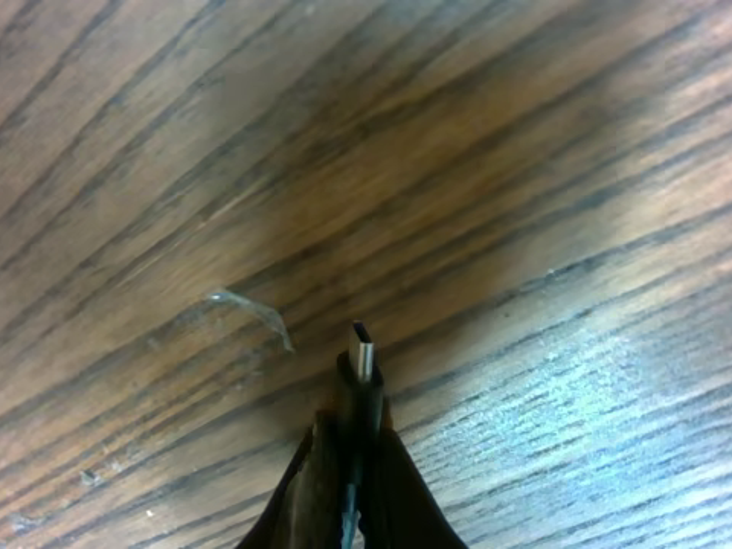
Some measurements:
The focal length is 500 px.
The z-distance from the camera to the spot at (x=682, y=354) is 87mm.
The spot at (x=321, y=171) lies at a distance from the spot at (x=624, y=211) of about 49mm.
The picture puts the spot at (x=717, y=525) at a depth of 99mm.
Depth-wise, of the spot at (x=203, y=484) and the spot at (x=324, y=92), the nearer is the spot at (x=324, y=92).
